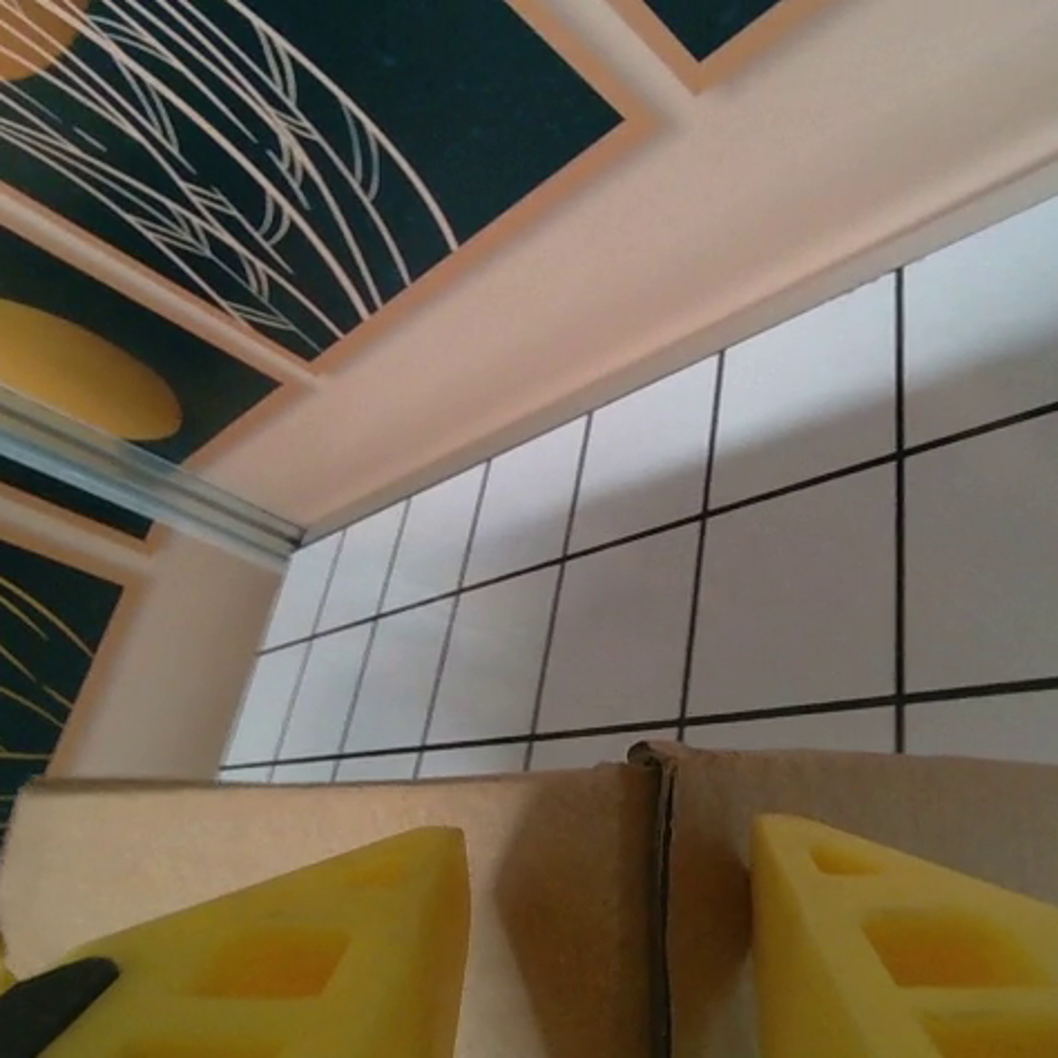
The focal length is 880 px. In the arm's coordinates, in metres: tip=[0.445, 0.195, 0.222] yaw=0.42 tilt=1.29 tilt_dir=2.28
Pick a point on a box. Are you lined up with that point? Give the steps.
Box: pixel (987, 809)
Going straight down, the gripper lands at: (603, 870)
Gap right in the picture ≈ 0.017 m
Gap up in the picture ≈ 0.020 m
Picture right, in the arm's axes = (cos(yaw), sin(yaw)) = (cos(0.42), sin(0.42)) = (0.913, 0.408)
Picture up, in the arm's axes = (-sin(yaw), cos(yaw)) = (-0.408, 0.913)
Move = gap right × picture right + gap up × picture up = 0.017 × (0.913, 0.408) + 0.020 × (-0.408, 0.913) = (0.007, 0.025) m
Target = tip + move = (0.445, 0.195) + (0.007, 0.025) = (0.452, 0.220) m
Distance to move = √(0.007² + 0.025²) = 0.026 m
Lined up (within 0.02 m)? 0.026 ≥ 0.02, so no
